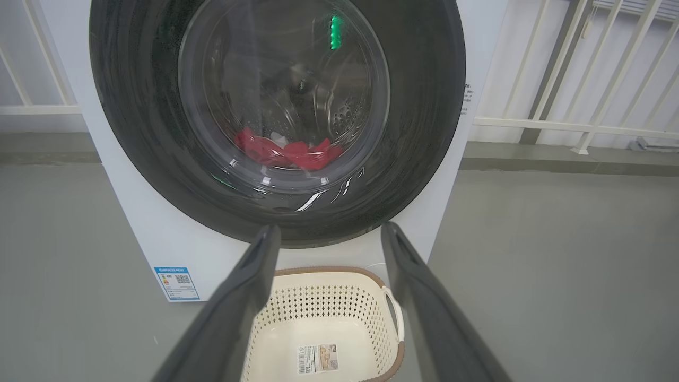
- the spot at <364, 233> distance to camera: 45.9 centimetres
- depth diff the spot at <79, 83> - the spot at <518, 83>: -87.8 centimetres
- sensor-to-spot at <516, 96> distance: 123.8 centimetres
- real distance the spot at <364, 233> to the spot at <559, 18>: 135.5 centimetres
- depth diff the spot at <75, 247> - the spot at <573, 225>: -23.6 centimetres
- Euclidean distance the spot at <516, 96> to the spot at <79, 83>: 155.1 centimetres
